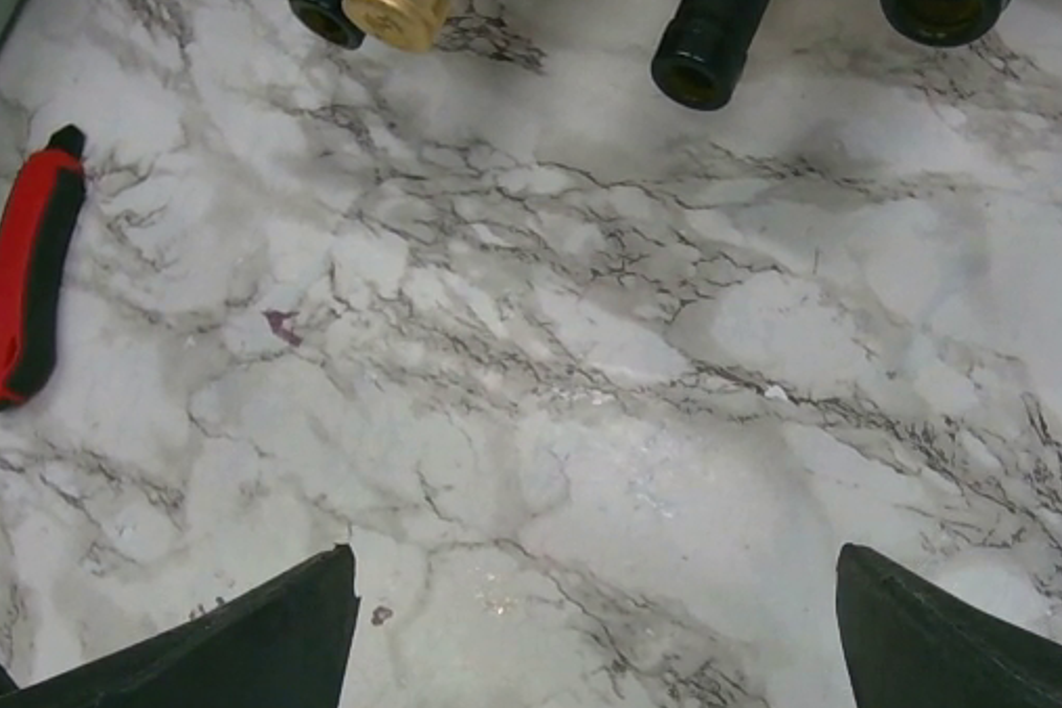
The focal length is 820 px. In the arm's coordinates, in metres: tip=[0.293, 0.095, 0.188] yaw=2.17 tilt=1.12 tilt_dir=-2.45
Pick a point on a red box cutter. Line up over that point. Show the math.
Red box cutter: pixel (11, 340)
Going straight down, the gripper lands at: (707, 618)
Error right in the image ≈ -0.332 m
Error up in the image ≈ 0.140 m
Image right, in the arm's axes = (cos(yaw), sin(yaw)) = (cos(2.17), sin(2.17)) = (-0.564, 0.826)
Image up, in the arm's axes = (-sin(yaw), cos(yaw)) = (-0.826, -0.564)
Move = error right × image right + error up × image up = -0.332 × (-0.564, 0.826) + 0.140 × (-0.826, -0.564) = (0.072, -0.353) m
Goal = tip + move = (0.293, 0.095) + (0.072, -0.353) = (0.365, -0.258) m
Distance to move = √(0.072² + (-0.353)²) = 0.360 m
Already lined up (within 0.02 m)? 0.360 ≥ 0.02, so no
